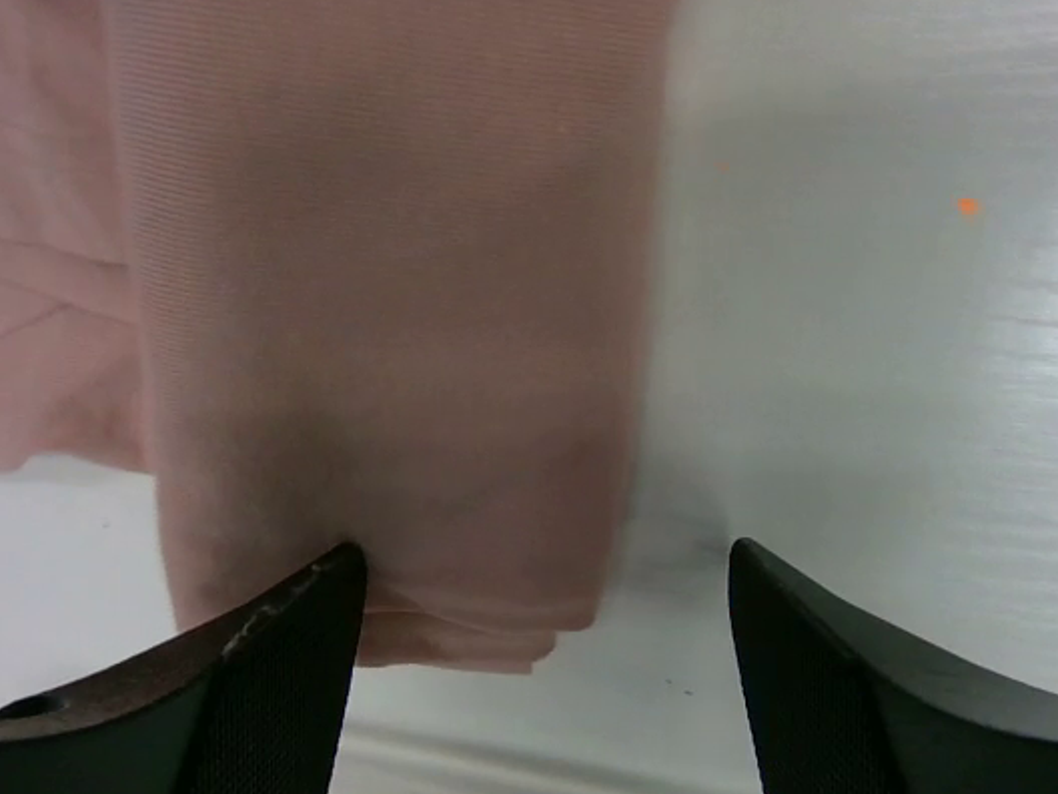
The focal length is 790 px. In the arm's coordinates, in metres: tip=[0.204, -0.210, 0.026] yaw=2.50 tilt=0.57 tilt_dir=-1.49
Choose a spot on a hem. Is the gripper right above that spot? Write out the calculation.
Hem: at (467, 620)
Going straight down, the gripper lands at: (548, 545)
Error right in the picture ≈ -0.015 m
Error up in the picture ≈ -0.018 m
Picture right, in the arm's axes = (cos(yaw), sin(yaw)) = (cos(2.50), sin(2.50)) = (-0.801, 0.598)
Picture up, in the arm's axes = (-sin(yaw), cos(yaw)) = (-0.598, -0.801)
Move = error right × picture right + error up × picture up = -0.015 × (-0.801, 0.598) + (-0.018) × (-0.598, -0.801) = (0.023, 0.005) m
Target = tip + move = (0.204, -0.210) + (0.023, 0.005) = (0.227, -0.205) m
Distance to move = √(0.023² + 0.005²) = 0.024 m
Lined up (within 0.02 m)? 0.024 ≥ 0.02, so no
